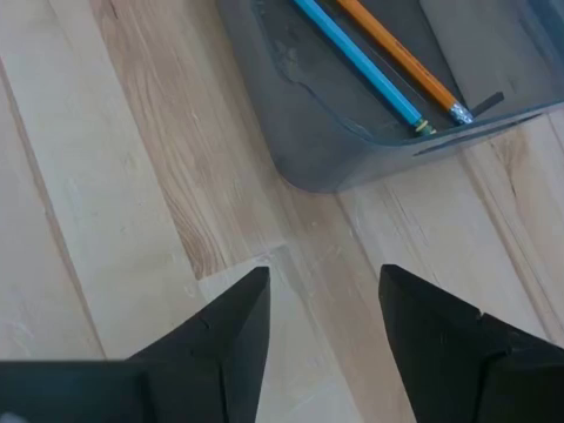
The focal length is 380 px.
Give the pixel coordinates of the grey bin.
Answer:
[383,140]

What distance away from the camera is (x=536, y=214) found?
0.22 meters

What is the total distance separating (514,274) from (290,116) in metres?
0.15

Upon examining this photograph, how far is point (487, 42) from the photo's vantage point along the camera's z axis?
201mm

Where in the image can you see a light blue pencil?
(369, 65)

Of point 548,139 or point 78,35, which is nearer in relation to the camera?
point 78,35

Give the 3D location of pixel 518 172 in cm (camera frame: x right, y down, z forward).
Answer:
(13.9, -2.3, 22.1)

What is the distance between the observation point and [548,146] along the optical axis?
9.07 inches

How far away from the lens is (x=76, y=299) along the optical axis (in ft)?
0.51

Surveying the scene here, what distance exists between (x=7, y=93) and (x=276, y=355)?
16.6cm

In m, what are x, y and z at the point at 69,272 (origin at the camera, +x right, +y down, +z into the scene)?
(-0.087, 0.025, 0.159)

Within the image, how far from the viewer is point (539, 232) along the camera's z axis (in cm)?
21.4

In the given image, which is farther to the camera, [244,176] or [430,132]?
[430,132]

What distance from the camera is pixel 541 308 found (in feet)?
0.66

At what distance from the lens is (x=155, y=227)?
170mm

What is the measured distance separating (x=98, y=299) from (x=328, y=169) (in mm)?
108

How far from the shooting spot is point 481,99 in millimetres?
212

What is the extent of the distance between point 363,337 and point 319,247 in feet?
0.15
